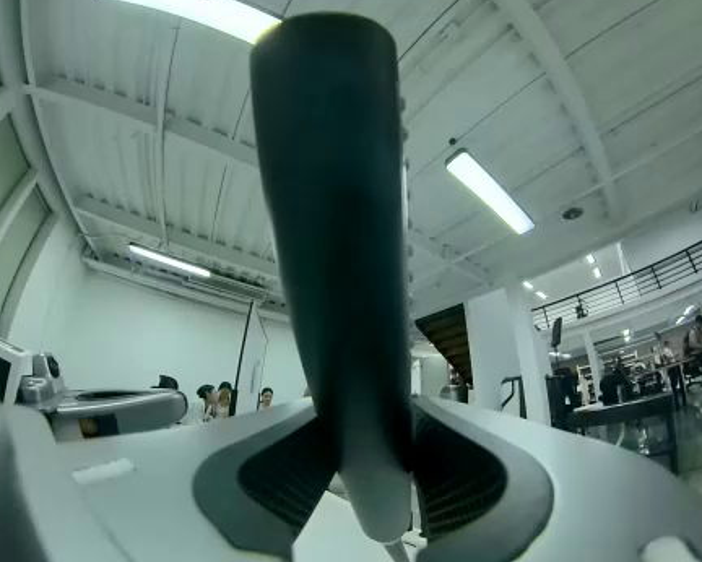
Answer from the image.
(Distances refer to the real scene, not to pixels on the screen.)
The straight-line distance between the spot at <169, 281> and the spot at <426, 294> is 14.4 feet.
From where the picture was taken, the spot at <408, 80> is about 4.1 feet away.
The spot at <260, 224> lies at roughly 8.8 feet from the camera.
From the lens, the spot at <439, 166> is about 6.0 feet away.
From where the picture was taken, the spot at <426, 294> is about 13.4 feet away.
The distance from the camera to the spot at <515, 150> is 5.1 feet.
